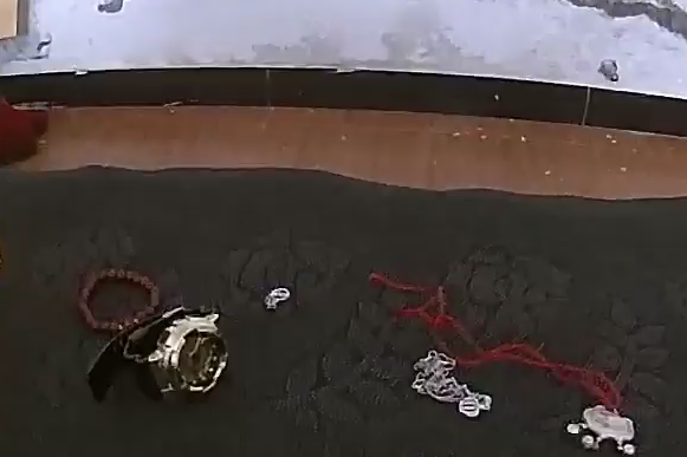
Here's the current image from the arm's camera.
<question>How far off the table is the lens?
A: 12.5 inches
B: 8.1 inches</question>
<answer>A</answer>
